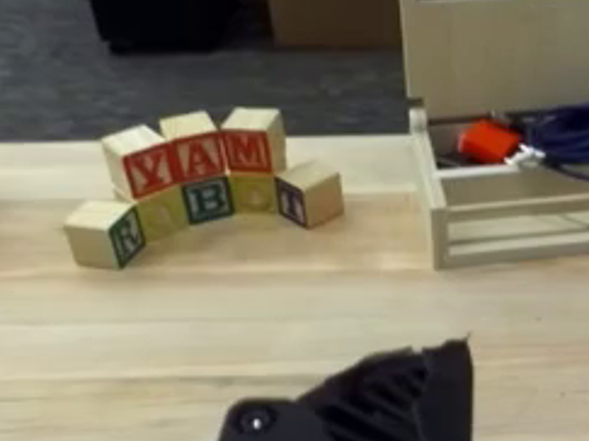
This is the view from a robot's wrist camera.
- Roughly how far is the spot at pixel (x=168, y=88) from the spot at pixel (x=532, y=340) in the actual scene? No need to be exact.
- 7 ft
